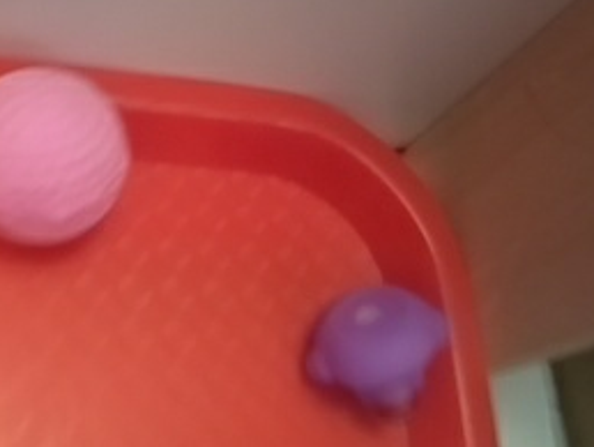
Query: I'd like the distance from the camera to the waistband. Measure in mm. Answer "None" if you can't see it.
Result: None
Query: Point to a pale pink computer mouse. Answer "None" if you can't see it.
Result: None
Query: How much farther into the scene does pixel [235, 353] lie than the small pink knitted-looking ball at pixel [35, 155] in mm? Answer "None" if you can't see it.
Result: Seen from the camera, pixel [235, 353] lies further off than the small pink knitted-looking ball at pixel [35, 155] by about 37 millimeters.
